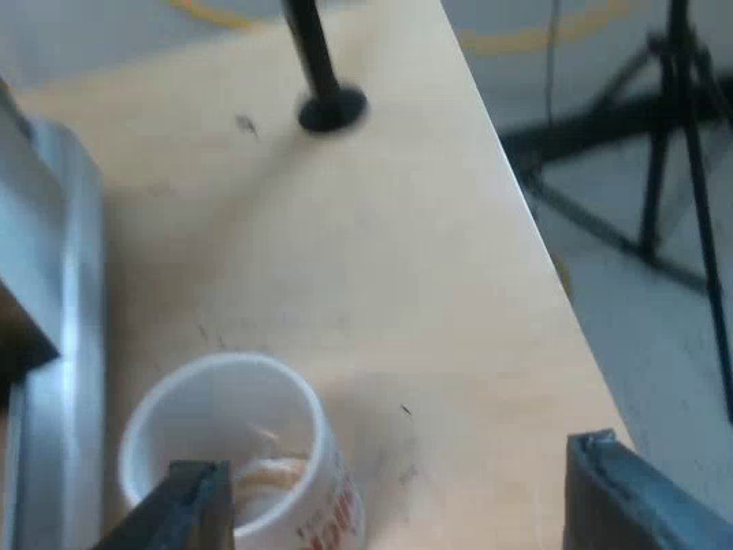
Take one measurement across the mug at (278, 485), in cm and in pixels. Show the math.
Physical size ≈ 12.3 cm
Opposite edges: (148, 394), (364, 546)
Size in pixels = √((364 − 148)² + (546 − 394)²) = 264 px
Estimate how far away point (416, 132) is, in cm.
56.0
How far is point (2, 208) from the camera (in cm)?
39.6
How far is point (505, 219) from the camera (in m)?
0.50
